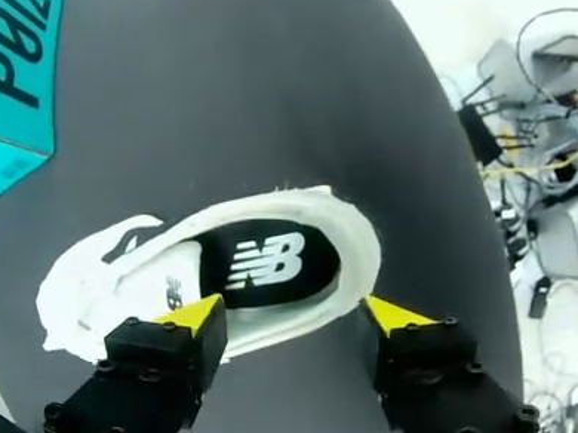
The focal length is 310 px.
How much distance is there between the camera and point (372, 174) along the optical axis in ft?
0.783

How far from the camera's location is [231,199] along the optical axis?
24.6cm

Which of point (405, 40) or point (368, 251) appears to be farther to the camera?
point (405, 40)

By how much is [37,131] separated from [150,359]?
305mm

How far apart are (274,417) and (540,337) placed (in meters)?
1.271

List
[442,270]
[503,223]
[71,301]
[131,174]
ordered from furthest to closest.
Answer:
[503,223] > [131,174] > [442,270] > [71,301]

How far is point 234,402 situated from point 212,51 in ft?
1.053

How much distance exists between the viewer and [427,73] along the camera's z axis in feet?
0.782

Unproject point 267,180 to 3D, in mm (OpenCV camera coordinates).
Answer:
(-17, -28, 245)

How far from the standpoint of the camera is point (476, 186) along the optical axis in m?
0.231

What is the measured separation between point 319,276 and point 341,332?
0.243 ft

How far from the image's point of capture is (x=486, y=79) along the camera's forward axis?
0.754 m

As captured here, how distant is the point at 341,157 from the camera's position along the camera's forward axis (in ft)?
0.792

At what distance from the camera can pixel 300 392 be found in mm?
237

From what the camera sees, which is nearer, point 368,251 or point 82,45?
point 368,251

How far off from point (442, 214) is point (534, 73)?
0.796 m

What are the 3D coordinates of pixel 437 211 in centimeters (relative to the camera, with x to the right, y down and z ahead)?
(12.0, -0.2, 23.3)

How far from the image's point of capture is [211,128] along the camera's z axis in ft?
0.826

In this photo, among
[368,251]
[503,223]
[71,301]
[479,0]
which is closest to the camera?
[368,251]

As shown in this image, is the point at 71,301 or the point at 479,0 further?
the point at 479,0

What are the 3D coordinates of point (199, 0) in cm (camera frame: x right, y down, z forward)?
(-9.7, -22.3, 26.1)

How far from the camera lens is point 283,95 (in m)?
0.248

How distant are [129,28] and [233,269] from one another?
0.283m
